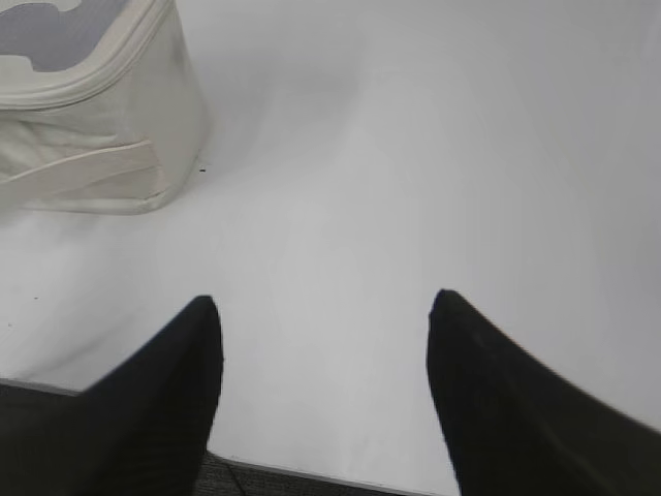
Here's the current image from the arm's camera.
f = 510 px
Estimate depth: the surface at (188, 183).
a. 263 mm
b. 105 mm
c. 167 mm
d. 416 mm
d
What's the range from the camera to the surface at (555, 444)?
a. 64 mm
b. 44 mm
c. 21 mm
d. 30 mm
a
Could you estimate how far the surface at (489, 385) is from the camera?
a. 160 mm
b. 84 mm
b
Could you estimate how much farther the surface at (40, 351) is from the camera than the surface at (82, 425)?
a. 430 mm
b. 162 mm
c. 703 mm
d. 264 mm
d
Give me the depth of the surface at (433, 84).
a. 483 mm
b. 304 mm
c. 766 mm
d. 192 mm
a
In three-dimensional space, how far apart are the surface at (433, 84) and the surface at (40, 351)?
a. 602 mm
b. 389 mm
b
